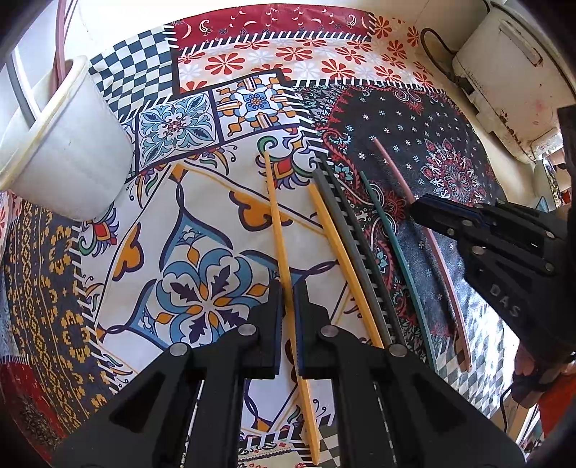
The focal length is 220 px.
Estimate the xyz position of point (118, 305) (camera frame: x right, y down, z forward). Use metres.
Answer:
(-0.113, 0.049, 0.109)

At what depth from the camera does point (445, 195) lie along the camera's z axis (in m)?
0.162

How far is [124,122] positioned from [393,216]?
0.239 meters

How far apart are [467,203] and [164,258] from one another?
0.265m

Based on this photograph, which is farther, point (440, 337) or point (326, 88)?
point (326, 88)

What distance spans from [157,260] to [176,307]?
3.2 cm

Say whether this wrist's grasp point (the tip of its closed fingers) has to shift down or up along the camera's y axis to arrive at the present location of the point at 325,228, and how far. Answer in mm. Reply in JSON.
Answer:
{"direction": "up", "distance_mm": 37}

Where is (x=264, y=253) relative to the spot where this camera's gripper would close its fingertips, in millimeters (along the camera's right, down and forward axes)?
(-14, -22, 0)

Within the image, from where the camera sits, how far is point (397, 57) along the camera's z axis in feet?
0.710

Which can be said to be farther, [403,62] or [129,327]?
[403,62]

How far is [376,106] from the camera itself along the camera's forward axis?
17.5cm

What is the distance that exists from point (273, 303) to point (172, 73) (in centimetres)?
22.5

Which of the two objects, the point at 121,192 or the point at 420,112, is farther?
the point at 420,112

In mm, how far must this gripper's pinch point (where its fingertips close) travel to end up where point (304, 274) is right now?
13

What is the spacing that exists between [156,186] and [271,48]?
0.189 m

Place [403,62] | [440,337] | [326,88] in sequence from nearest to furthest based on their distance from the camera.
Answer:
[440,337]
[326,88]
[403,62]

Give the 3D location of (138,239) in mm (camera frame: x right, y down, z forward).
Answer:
(-98, 5, 121)

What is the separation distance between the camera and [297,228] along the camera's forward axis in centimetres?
13.7

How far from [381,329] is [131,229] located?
0.180m

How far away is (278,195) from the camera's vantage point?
0.141 meters

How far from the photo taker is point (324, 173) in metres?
0.149

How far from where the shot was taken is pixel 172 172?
0.134 m

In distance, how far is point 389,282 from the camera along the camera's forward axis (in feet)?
0.450

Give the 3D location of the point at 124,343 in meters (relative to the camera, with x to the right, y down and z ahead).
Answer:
(-0.110, 0.075, 0.103)

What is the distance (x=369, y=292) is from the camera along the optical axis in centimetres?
13.1

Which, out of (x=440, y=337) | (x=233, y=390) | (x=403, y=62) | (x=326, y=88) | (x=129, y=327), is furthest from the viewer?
(x=403, y=62)

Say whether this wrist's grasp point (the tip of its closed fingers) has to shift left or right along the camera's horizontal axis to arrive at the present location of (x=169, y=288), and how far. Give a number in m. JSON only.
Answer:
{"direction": "left", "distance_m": 0.072}
